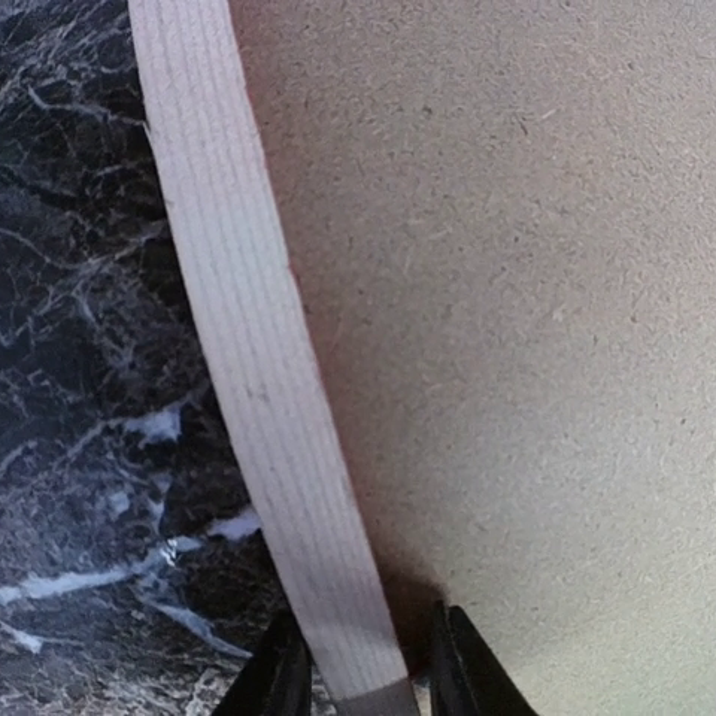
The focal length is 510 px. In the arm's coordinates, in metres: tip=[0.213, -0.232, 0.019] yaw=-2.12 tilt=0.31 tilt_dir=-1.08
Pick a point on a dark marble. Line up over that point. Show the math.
Dark marble: at (84, 567)
Spot straight below the gripper: (370, 631)
Offset right in the picture ~ -0.061 m
Offset up in the picture ~ 0.011 m
Picture right, in the arm's axes = (cos(yaw), sin(yaw)) = (cos(-2.12), sin(-2.12)) = (-0.522, -0.853)
Picture up, in the arm's axes = (-sin(yaw), cos(yaw)) = (0.853, -0.522)
Move = offset right * picture right + offset up * picture up = -0.061 * (-0.522, -0.853) + 0.011 * (0.853, -0.522) = (0.041, 0.046) m
Target = tip + move = (0.213, -0.232) + (0.041, 0.046) = (0.254, -0.186) m
Distance to move = sqrt(0.041**2 + 0.046**2) = 0.062 m
Lined up before the move (within 0.02 m)? 0.062 >= 0.02, so no
